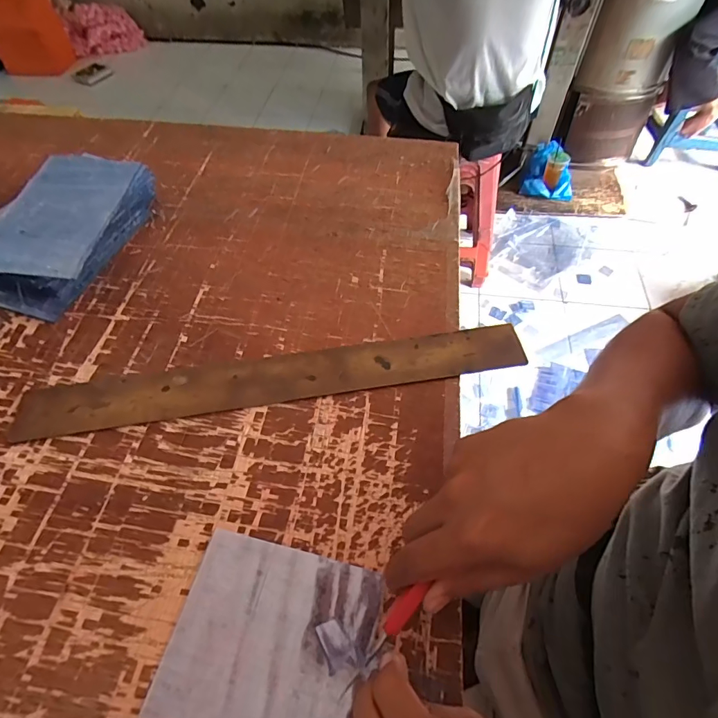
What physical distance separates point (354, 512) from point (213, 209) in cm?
38.9

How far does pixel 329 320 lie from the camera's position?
0.42 m

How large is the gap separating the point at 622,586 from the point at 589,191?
2120 millimetres

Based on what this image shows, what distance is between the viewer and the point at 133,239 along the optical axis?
18.89 inches

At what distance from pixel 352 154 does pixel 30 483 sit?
1.636 feet

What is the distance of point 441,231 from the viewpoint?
48.8 centimetres

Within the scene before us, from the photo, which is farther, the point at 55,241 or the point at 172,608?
the point at 55,241

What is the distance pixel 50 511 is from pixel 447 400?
1.036 ft

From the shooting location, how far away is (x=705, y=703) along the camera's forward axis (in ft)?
0.82

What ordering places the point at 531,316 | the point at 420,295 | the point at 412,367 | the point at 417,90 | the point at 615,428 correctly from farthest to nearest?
the point at 531,316 → the point at 417,90 → the point at 420,295 → the point at 412,367 → the point at 615,428

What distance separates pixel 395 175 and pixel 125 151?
37.3 cm

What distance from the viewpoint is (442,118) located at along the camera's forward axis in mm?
1107

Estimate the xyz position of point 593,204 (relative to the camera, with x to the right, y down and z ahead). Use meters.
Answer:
(1.056, -0.699, 1.901)

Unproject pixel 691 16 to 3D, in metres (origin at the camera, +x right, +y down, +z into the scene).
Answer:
(1.397, -1.438, 1.726)

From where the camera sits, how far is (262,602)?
29.3 cm

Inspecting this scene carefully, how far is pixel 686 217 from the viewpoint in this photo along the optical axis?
187.7cm

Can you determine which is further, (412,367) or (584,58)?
(584,58)

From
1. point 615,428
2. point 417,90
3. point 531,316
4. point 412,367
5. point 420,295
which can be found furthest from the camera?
point 531,316

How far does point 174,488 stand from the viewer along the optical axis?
0.33m

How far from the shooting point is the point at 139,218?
49.5 centimetres

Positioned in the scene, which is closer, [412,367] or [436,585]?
[436,585]

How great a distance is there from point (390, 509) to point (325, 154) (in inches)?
18.22

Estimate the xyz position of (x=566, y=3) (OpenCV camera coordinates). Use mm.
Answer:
(649, -1116, 1288)
